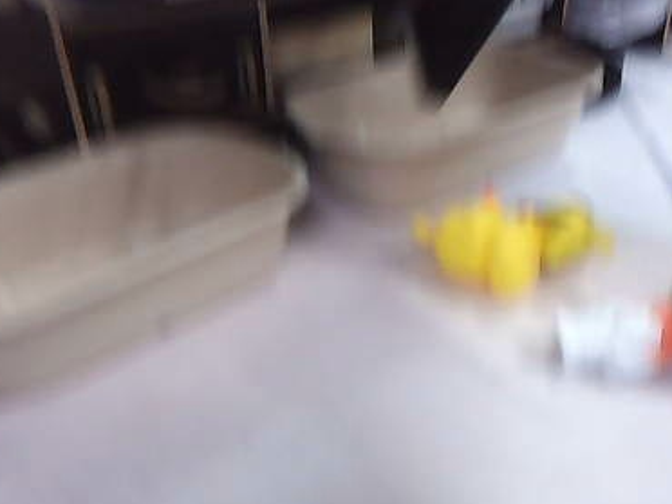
1. Estimate, in the real 3D scene, the distance from point (22, 140) to point (273, 74). Roughly is fine.
about 145 mm
2. In this picture, how far from the camera is point (273, 74)? Roughly is fine.
about 461 mm
3. I need to know which of point (91, 143) and point (22, 140) is farther from the camera.
point (22, 140)
4. Which is closest to the camera between point (185, 76) and point (593, 335)?
point (593, 335)
